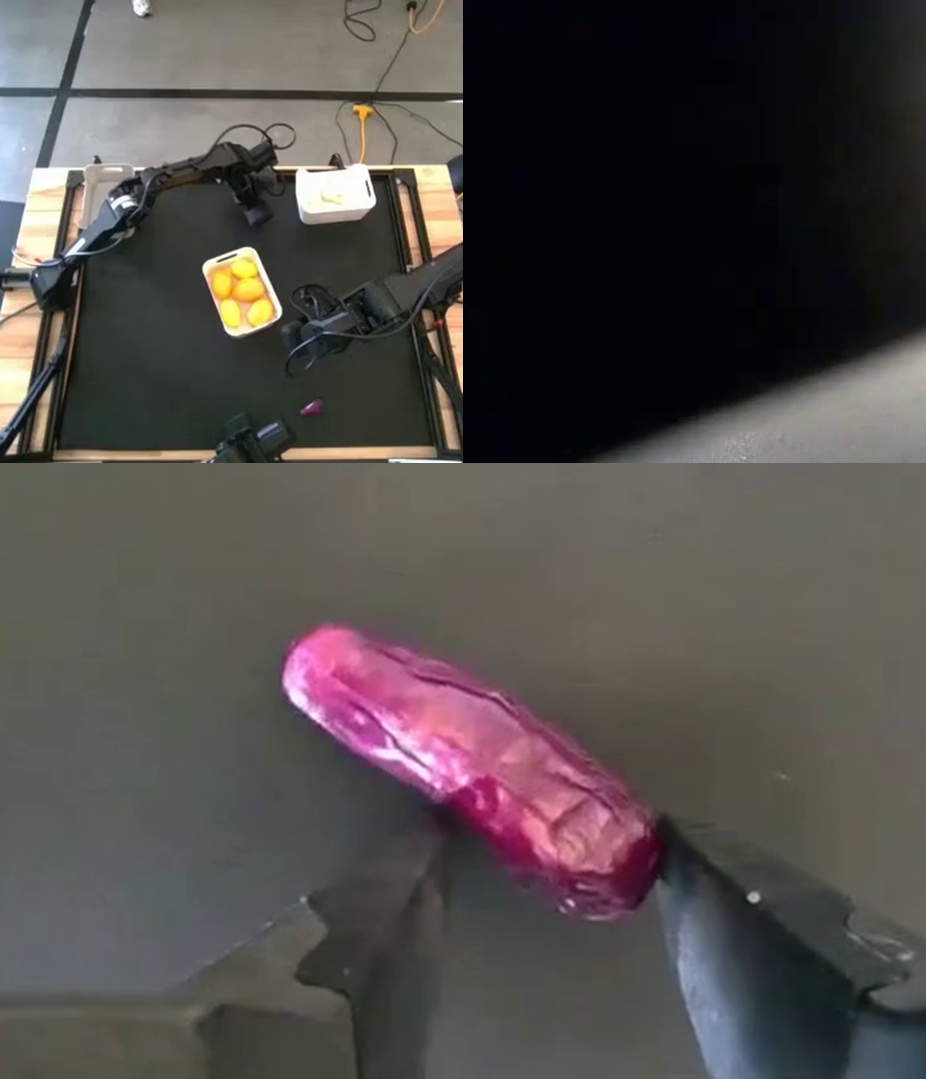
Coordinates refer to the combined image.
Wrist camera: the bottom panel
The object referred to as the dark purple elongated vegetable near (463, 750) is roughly 6 cm long.
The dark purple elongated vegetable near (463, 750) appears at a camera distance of 9 cm.
